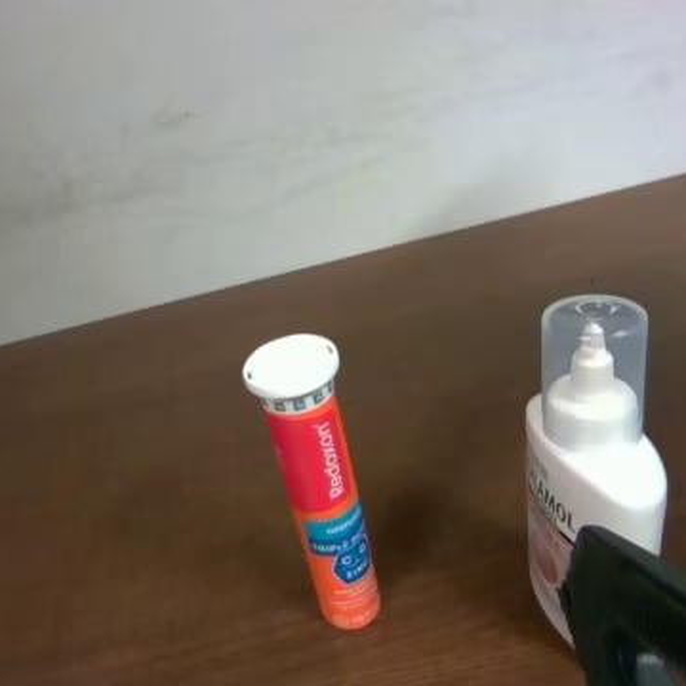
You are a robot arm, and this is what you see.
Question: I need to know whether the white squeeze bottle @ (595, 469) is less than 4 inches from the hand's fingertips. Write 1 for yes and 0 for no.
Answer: 0

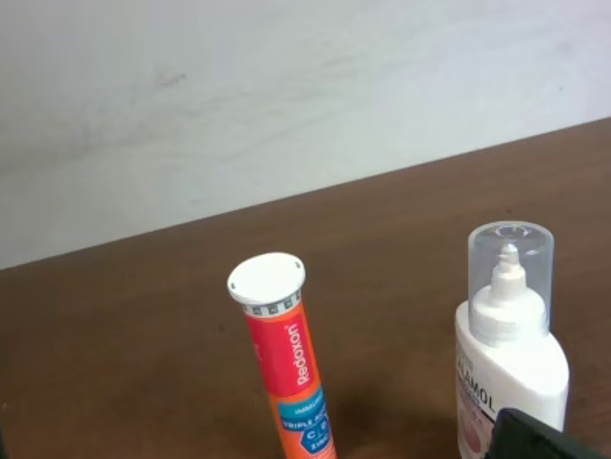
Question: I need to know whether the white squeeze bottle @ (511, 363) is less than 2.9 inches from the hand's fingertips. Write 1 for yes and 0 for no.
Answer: 0

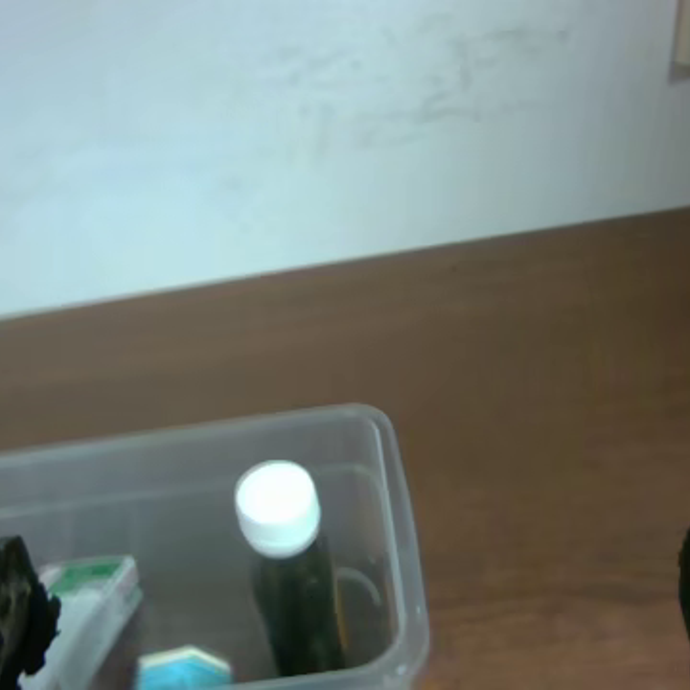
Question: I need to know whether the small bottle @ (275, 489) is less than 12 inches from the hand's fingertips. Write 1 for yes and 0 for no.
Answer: 1

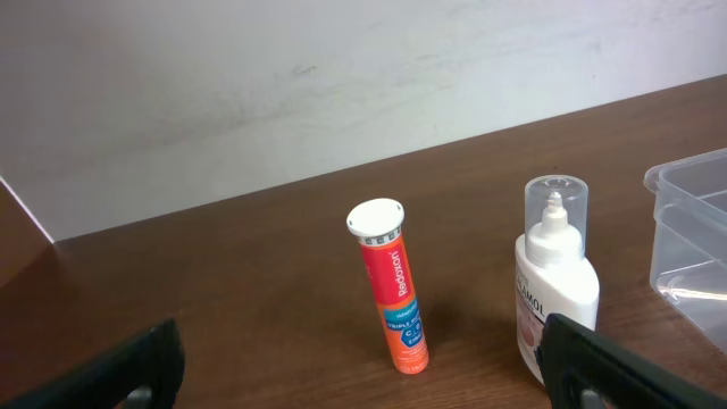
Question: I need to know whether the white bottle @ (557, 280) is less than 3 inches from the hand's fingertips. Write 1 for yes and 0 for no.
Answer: 0

